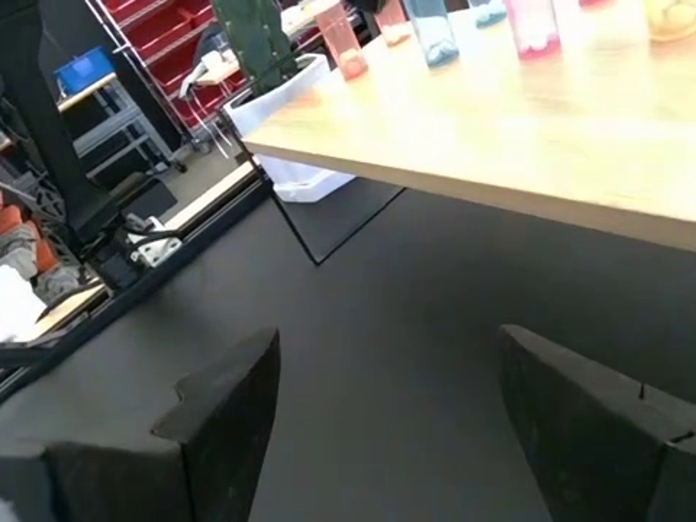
If you subtract the horizontal image position of the yellow bottle at (669, 26) from that of the pink bottle at (528, 22), measured from the left edge, is the result positive?

no

To widen the gap between the yellow bottle at (669, 26) and the pink bottle at (528, 22) by nudging only the pink bottle at (528, 22), which side of the pink bottle at (528, 22) do you touch, left or right, in the camera's view?

right

